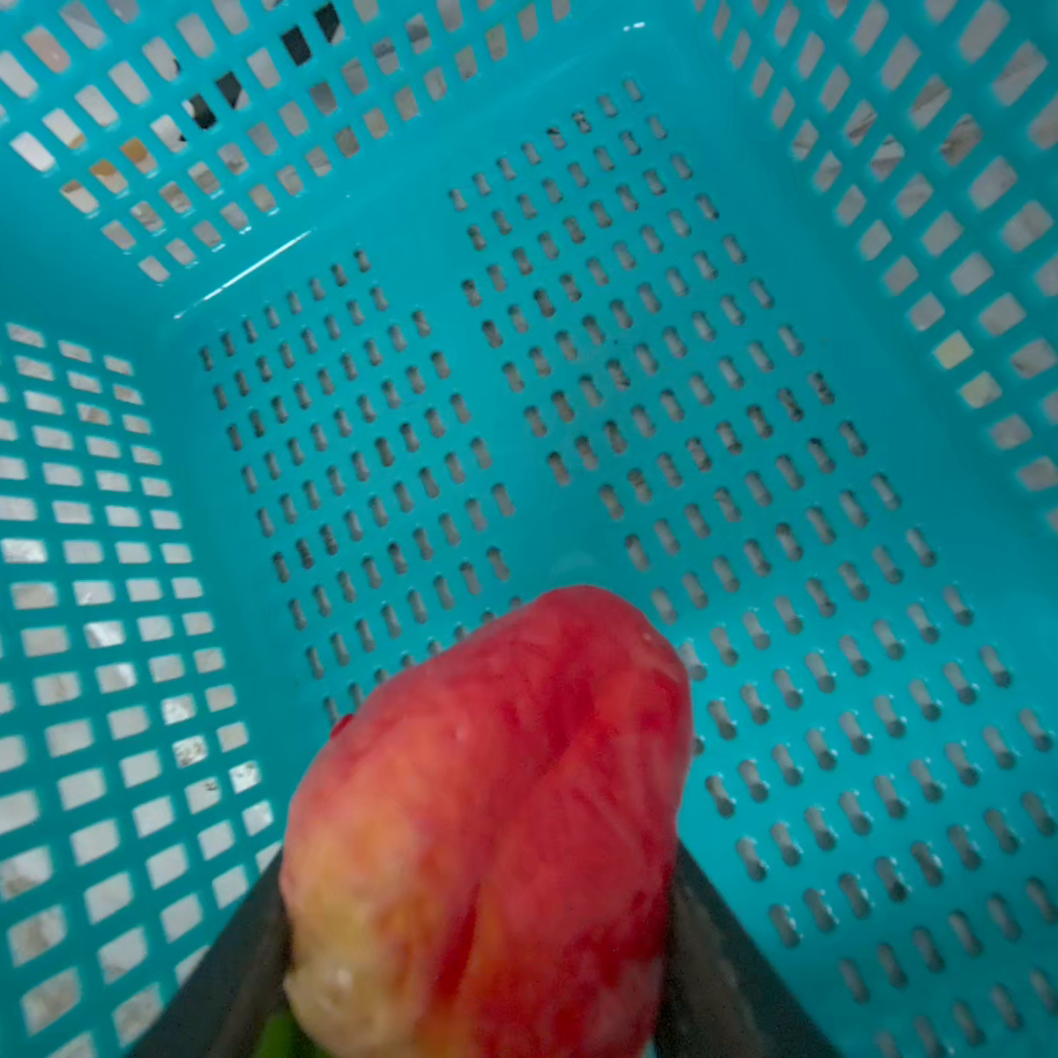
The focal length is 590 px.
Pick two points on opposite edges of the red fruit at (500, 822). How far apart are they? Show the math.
Actual size ≈ 5.0 cm
Opposite edges: (289, 822), (675, 822)
Size in pixels = 675 − 289 = 386 px
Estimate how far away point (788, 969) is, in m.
0.142
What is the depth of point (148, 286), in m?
0.195
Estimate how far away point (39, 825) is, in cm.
11.5
